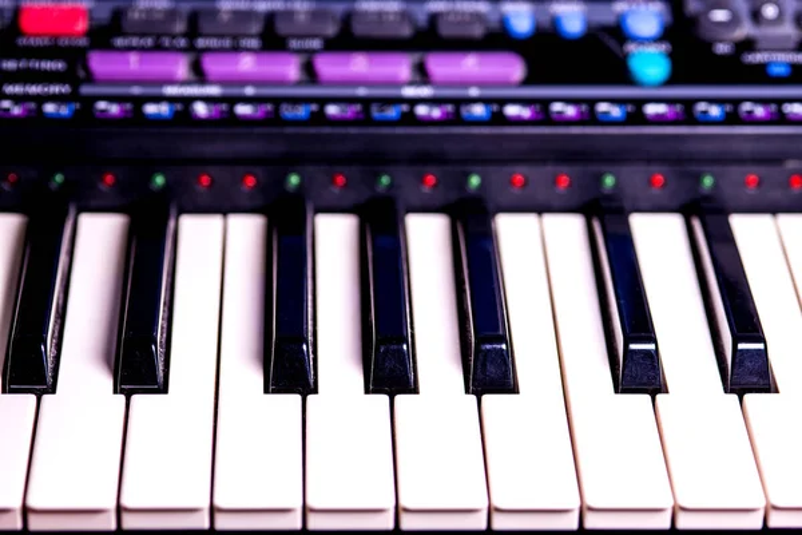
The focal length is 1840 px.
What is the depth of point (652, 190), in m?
0.57
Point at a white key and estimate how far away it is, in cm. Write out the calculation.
Location: (242, 391)
Edges: (239, 214), (261, 527)
Apparent size = sqrt((261 - 239)**2 + (527 - 214)**2) = 314 px
True size ~ 8.6 cm
Depth = focal length * true size / apparent size = 1840 * 8.6 / 314 = 50.4 cm
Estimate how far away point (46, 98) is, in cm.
55.0
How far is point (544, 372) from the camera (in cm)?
52.1
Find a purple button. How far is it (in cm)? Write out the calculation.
Location: (475, 68)
Edges: (427, 67), (525, 70)
Apparent size = sqrt((525 - 427)**2 + (70 - 67)**2) = 98 px
True size ~ 3.0 cm
Depth = focal length * true size / apparent size = 1840 * 3.0 / 98 = 56.3 cm
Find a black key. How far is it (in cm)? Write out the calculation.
Location: (481, 302)
Edges: (469, 202), (492, 392)
Apparent size = sqrt((492 - 469)**2 + (392 - 202)**2) = 191 px
True size ~ 5.5 cm
Depth = focal length * true size / apparent size = 1840 * 5.5 / 191 = 53.0 cm
